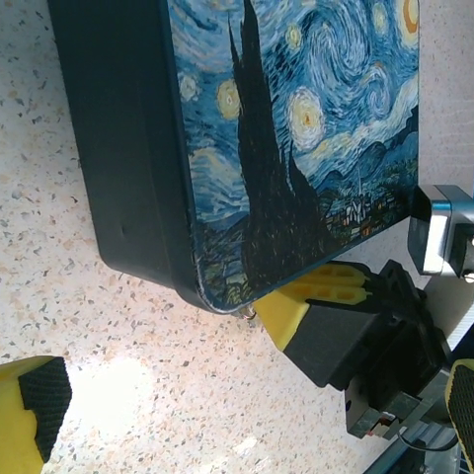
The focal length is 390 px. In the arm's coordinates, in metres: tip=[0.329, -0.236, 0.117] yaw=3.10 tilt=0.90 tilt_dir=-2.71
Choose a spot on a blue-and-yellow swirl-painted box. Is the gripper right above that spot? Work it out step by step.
Blue-and-yellow swirl-painted box: at (299, 129)
Where the gripper would land: (72, 298)
Gap right in the image ≈ 0.055 m
Gap up in the image ≈ 0.068 m
Image right, in the arm's axes = (cos(yaw), sin(yaw)) = (cos(3.10), sin(3.10)) = (-0.999, 0.042)
Image up, in the arm's axes = (-sin(yaw), cos(yaw)) = (-0.042, -0.999)
Move = gap right · image right + gap up · image up = 0.055 · (-0.999, 0.042) + 0.068 · (-0.042, -0.999) = (-0.058, -0.066) m
Goal = tip + move = (0.329, -0.236) + (-0.058, -0.066) = (0.271, -0.302) m
Distance to move = √((-0.058)² + (-0.066)²) = 0.088 m
Lined up (within 0.02 m)? 0.088 ≥ 0.02, so no
